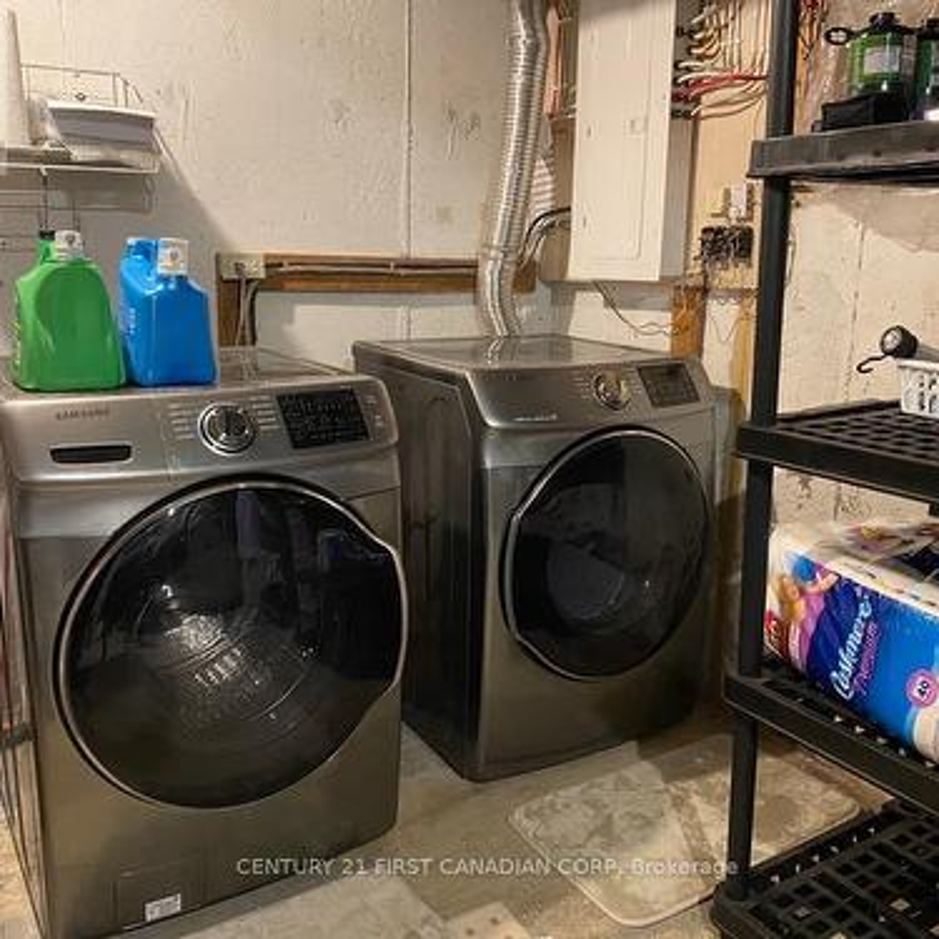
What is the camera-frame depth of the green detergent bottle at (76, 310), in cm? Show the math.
Edges: (68, 229), (68, 392)
True size across the line of sight ~ 26.4 cm
Size in pixels = 392 - 229 = 163 px
Focal length ~ 940 px
Depth = focal length * true size / size in pixels = 940 * 26.4 / 163 = 152.2 cm
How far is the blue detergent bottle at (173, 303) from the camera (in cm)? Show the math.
Edges: (159, 237), (174, 386)
True size across the line of sight ~ 25.4 cm
Size in pixels = sqrt((174 - 159)**2 + (386 - 237)**2) = 150 px
Depth = focal length * true size / size in pixels = 940 * 25.4 / 150 = 159.2 cm
